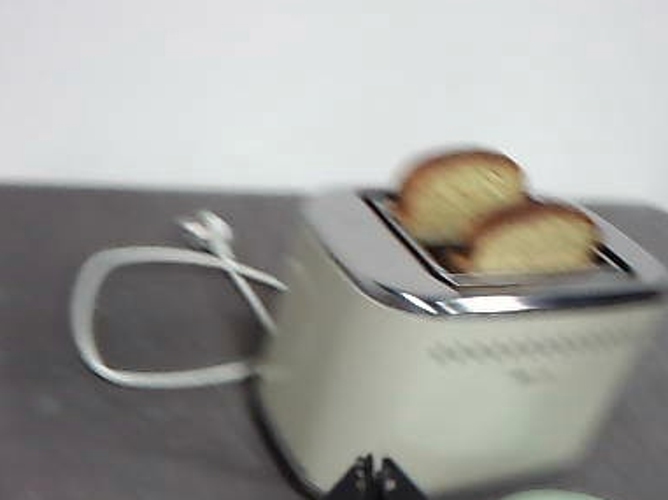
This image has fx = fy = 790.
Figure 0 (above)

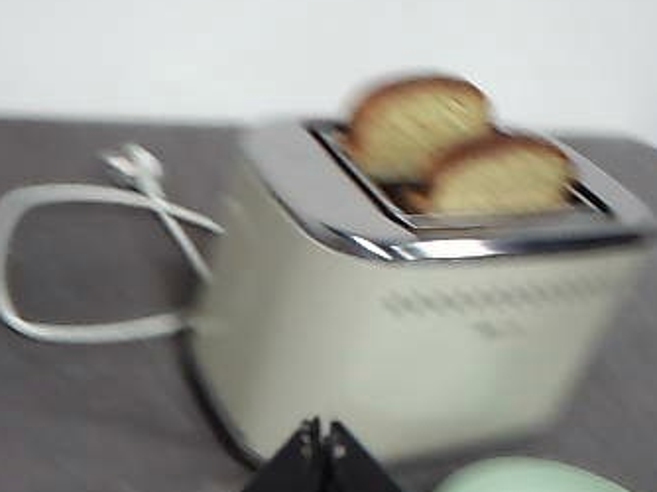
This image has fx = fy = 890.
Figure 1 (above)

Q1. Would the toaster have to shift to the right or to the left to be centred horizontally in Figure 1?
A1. Left.

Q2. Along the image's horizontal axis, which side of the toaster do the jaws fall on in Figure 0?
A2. Left.

